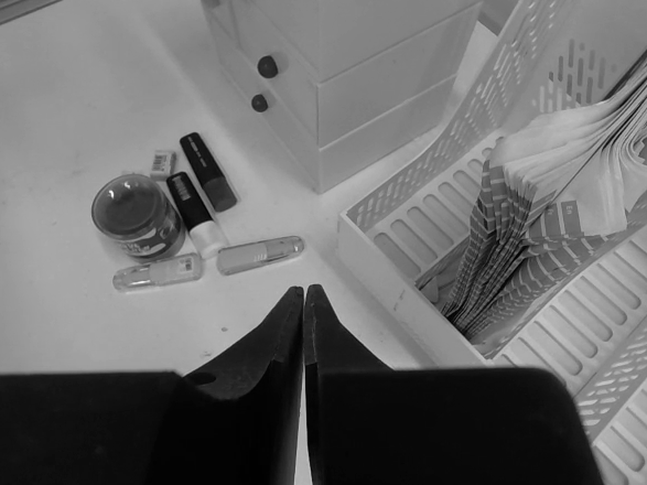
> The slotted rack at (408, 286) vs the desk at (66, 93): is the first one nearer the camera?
Yes.
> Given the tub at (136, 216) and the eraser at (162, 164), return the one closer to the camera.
The tub.
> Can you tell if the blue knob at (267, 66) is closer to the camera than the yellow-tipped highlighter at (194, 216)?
Yes.
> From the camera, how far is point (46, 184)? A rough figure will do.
Approximately 472 mm.
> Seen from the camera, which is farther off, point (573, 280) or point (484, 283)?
Point (573, 280).
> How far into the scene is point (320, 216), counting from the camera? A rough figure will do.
Approximately 458 mm.
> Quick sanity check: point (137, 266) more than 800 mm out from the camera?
No.
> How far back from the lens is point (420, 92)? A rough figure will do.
Approximately 417 mm.
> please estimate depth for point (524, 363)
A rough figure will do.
Approximately 395 mm.
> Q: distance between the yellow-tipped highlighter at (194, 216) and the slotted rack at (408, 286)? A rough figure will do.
Approximately 229 mm.
